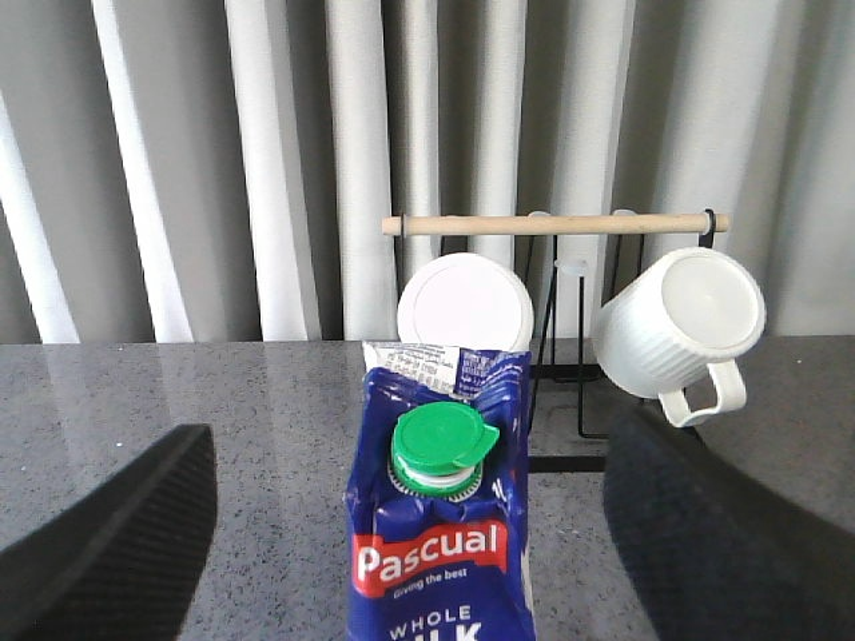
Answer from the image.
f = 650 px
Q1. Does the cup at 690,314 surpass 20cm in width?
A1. Nope

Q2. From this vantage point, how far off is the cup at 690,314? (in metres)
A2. 0.404m

